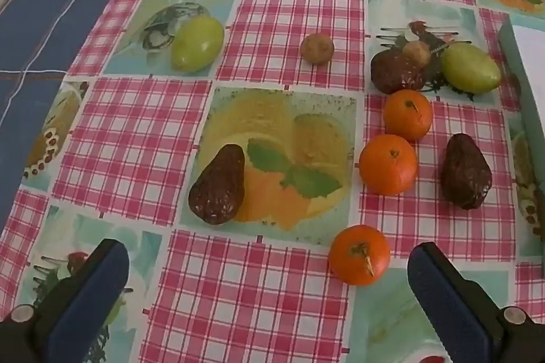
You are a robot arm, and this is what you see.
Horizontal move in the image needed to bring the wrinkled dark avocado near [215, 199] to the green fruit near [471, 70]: right.
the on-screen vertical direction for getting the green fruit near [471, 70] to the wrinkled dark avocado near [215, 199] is down
